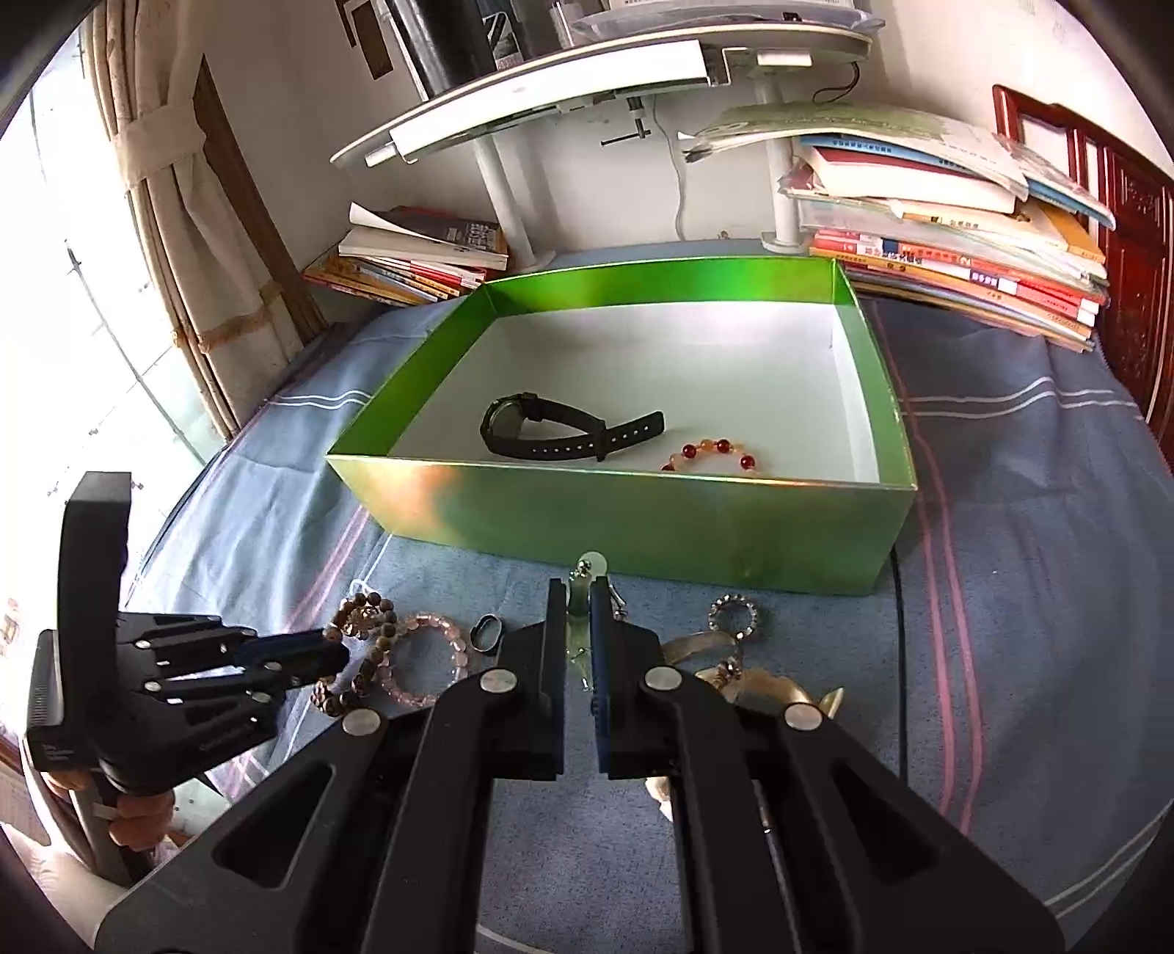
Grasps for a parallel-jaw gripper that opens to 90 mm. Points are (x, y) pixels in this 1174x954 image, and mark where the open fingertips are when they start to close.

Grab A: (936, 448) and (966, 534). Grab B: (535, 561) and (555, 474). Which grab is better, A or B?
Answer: B

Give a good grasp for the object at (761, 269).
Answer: [[834, 393], [900, 404]]

